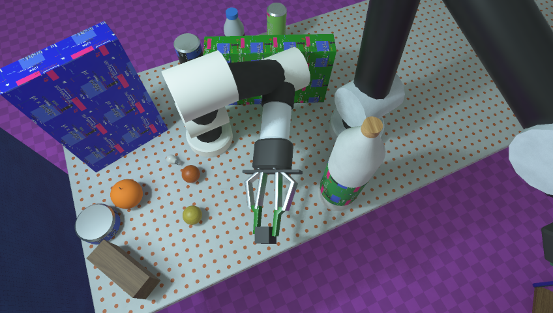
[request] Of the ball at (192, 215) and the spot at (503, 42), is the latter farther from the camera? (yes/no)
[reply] no
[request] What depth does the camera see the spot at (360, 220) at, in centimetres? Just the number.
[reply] 143
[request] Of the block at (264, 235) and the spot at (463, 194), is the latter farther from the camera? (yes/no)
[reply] yes
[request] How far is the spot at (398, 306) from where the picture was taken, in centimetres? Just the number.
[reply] 128
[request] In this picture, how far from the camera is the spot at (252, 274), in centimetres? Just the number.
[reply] 132
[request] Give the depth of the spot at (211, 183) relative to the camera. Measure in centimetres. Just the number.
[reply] 78
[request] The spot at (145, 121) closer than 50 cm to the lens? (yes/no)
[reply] no
